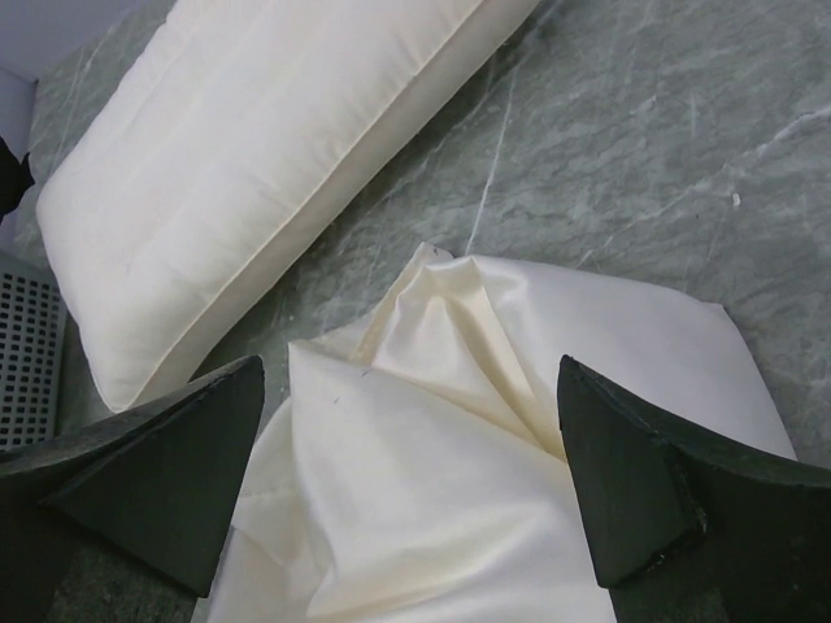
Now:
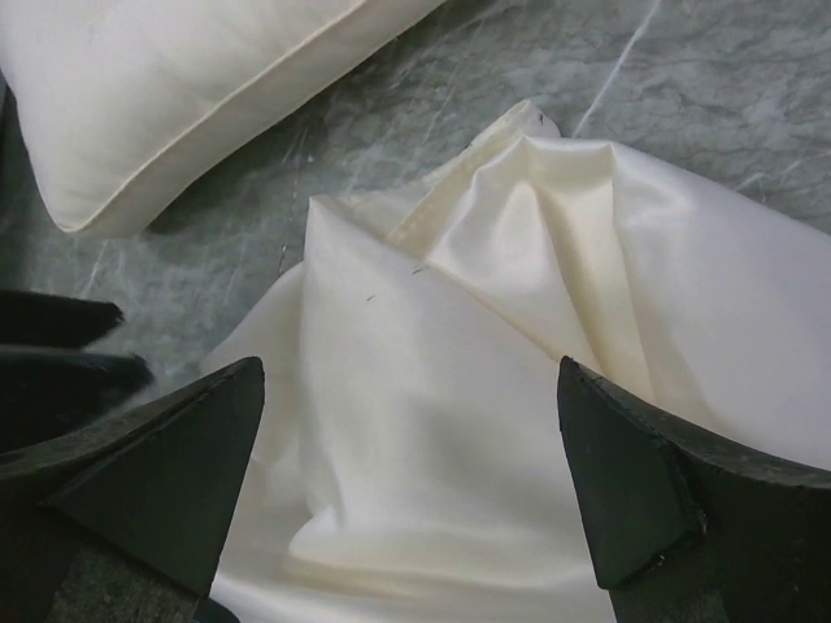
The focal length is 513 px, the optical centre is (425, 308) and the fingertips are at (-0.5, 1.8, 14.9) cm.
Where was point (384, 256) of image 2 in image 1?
[344, 369]
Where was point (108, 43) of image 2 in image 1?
[139, 271]
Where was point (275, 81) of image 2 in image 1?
[253, 270]
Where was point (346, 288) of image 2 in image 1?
[320, 398]
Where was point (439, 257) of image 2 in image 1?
[381, 361]
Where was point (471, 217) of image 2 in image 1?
[399, 328]
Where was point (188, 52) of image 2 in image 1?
[192, 265]
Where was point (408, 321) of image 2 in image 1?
[363, 409]
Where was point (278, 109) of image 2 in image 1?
[260, 289]
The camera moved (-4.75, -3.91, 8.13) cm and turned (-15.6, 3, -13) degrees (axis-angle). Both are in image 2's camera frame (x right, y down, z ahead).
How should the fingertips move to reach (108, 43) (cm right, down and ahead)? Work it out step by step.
Match in image 1: (139, 271)
Lens distortion: small
Without the rotation = (139, 271) rotated by (15.6, -3, 13) degrees = (113, 45)
Disparity in x = 113 - 108 = 5 px, too small to triangulate
Depth by eye: about 27.1 cm
Right of the camera: about -17.0 cm
Down from the camera: about -14.3 cm
Offset = (right, down, depth) - fingertips = (-17.0, -14.3, 27.1) - (-0.5, 1.8, 14.9) = (-16.5, -16.1, 12.2) cm
Would the fingertips close on that exact spot? no
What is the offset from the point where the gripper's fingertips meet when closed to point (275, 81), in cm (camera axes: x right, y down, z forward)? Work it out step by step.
Match in image 1: (253, 270)
Lens distortion: small
Without the rotation = (253, 270) rotated by (15.6, -3, 13) degrees = (240, 76)
Disparity in x = 240 - 275 = -35 px
Pixels from centre = 240 - 425 = -185 px
Depth = (focal length * move right - pixels from centre * move ahead) / disparity = (513 * (-4.75) - (-185) * 8.13) / (-35) = (-2436.75 - (-1504.05)) / (-35) = -932.7 / (-35) = 26.6 cm
Right of the camera: about -7.8 cm
Down from the camera: about -12.0 cm
Offset = (right, down, depth) - fingertips = (-7.8, -12.0, 26.6) - (-0.5, 1.8, 14.9) = (-7.3, -13.8, 11.7) cm
Would the fingertips close on that exact spot? no
